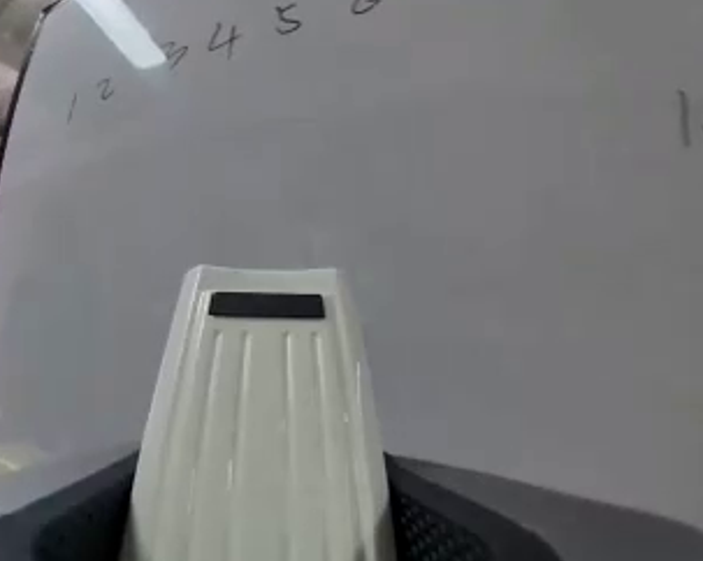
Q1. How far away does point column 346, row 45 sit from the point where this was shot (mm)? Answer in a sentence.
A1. The camera sees point column 346, row 45 at a depth of 255mm.

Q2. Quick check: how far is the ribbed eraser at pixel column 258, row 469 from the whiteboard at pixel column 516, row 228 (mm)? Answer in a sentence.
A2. The ribbed eraser at pixel column 258, row 469 and the whiteboard at pixel column 516, row 228 sit about 209mm from each other.

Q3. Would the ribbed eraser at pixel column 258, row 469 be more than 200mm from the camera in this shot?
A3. no

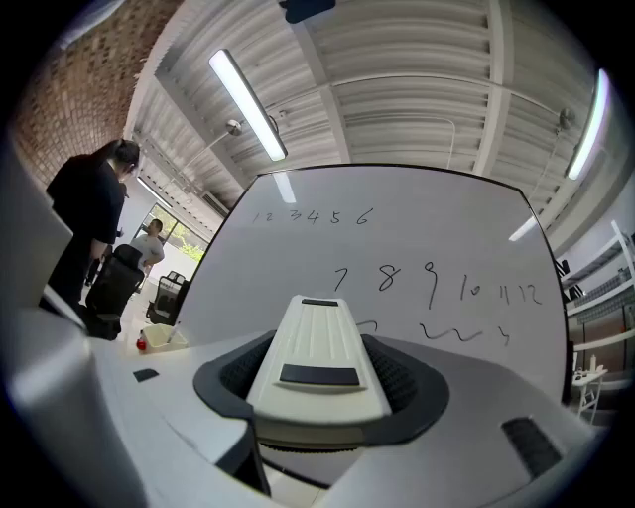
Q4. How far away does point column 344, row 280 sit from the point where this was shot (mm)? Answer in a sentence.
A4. The camera sees point column 344, row 280 at a depth of 303mm.

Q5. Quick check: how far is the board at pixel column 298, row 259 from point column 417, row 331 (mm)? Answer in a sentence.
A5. The board at pixel column 298, row 259 and point column 417, row 331 sit about 291mm from each other.

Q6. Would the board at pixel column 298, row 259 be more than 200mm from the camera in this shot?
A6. yes

